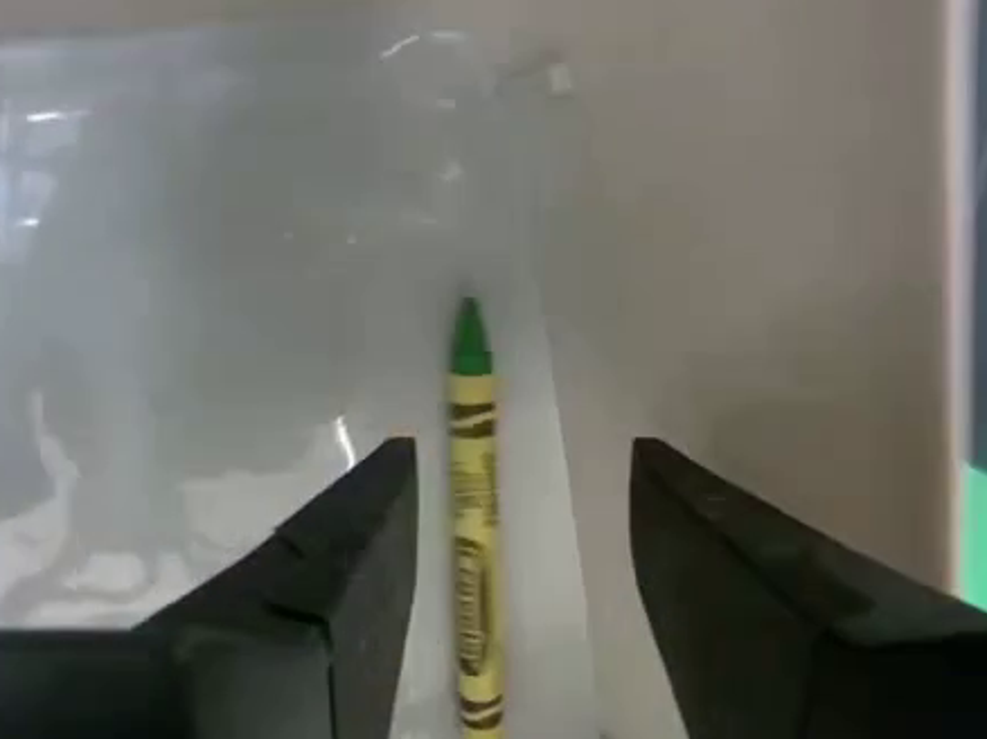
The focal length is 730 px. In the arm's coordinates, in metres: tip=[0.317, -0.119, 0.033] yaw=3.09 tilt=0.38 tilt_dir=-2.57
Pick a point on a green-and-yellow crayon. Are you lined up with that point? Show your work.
Green-and-yellow crayon: pixel (472, 517)
Where the gripper would land: (483, 436)
Offset right in the image ≈ -0.002 m
Offset up in the image ≈ -0.014 m
Image right, in the arm's axes = (cos(yaw), sin(yaw)) = (cos(3.09), sin(3.09)) = (-0.999, 0.052)
Image up, in the arm's axes = (-sin(yaw), cos(yaw)) = (-0.052, -0.999)
Move = offset right * image right + offset up * image up = -0.002 * (-0.999, 0.052) + (-0.014) * (-0.052, -0.999) = (0.003, 0.014) m
Goal = tip + move = (0.317, -0.119) + (0.003, 0.014) = (0.320, -0.105) m
Distance to move = sqrt(0.003^2 + 0.014^2) = 0.014 m
Lined up (within 0.02 m)? 0.014 < 0.02, so yes
